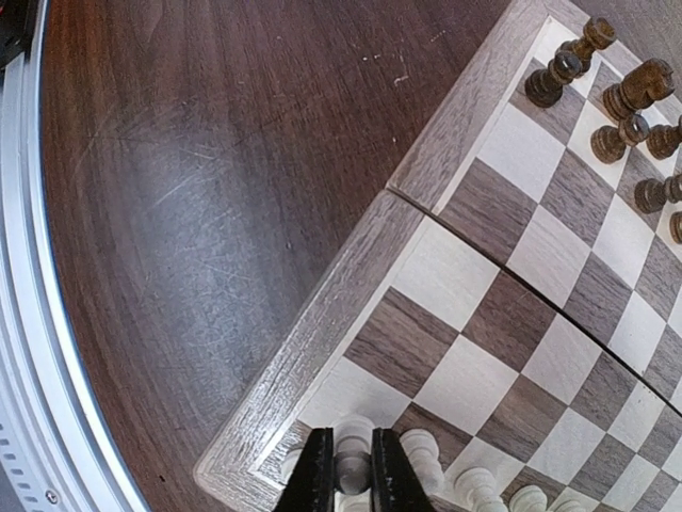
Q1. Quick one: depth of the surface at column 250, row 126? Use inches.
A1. 6.0

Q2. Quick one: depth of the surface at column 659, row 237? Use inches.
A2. 4.8

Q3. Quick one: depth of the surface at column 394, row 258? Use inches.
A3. 4.9

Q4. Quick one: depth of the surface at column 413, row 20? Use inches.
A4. 6.1

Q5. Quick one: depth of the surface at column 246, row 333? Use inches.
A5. 5.9

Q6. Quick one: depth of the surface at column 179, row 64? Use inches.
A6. 6.1

